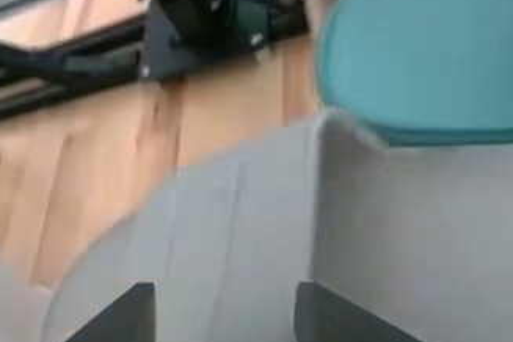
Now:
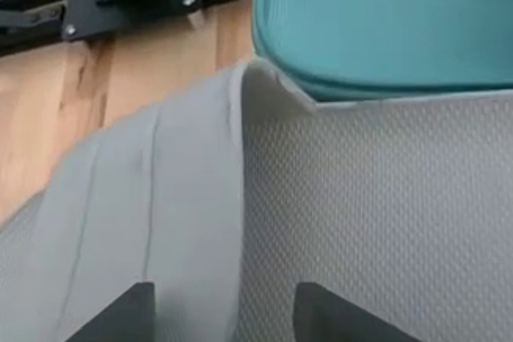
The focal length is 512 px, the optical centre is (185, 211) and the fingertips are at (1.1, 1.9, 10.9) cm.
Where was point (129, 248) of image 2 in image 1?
[207, 274]
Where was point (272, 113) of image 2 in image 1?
[348, 157]
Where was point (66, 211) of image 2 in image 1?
[152, 242]
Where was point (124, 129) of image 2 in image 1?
[209, 169]
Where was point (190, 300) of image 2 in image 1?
[258, 321]
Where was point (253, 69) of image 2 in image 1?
[332, 122]
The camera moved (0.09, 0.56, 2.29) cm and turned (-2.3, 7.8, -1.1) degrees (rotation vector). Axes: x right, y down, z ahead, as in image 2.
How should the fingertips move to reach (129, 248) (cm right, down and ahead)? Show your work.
Same point in image 1: (207, 274)
Lens distortion: small
Without the rotation = (207, 274) rotated by (2.3, -7.8, 1.1) degrees = (136, 253)
Parallax in x = 136 - 129 = 7 px, too small to triangulate
Depth by eye ≈ 12.8 cm
Right of the camera = (x - centre x) * depth / focal length = (129 - 185) * 12.8 / 512 = -1.4 cm
Down from the camera = (y - centre y) * depth / focal length = (248 - 211) * 12.8 / 512 = 0.9 cm
Offset = (right, down, depth) - fingertips = (-1.4, 0.9, 12.8) - (1.1, 1.9, 10.9) = (-2.5, -1.0, 1.9) cm
Would the fingertips close on that exact spot? no
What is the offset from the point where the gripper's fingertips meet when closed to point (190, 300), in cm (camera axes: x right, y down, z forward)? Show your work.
Same point in image 1: (258, 321)
Lens distortion: small
Without the rotation = (258, 321) rotated by (2.3, -7.8, 1.1) degrees = (186, 299)
Parallax in x = 186 - 190 = -4 px, too small to triangulate
Depth by eye ≈ 11.3 cm
Right of the camera = (x - centre x) * depth / focal length = (190 - 185) * 11.3 / 512 = 0.1 cm
Down from the camera = (y - centre y) * depth / focal length = (300 - 211) * 11.3 / 512 = 2.0 cm
Offset = (right, down, depth) - fingertips = (0.1, 2.0, 11.3) - (1.1, 1.9, 10.9) = (-1.0, 0.1, 0.4) cm
Would the fingertips close on that exact spot? yes
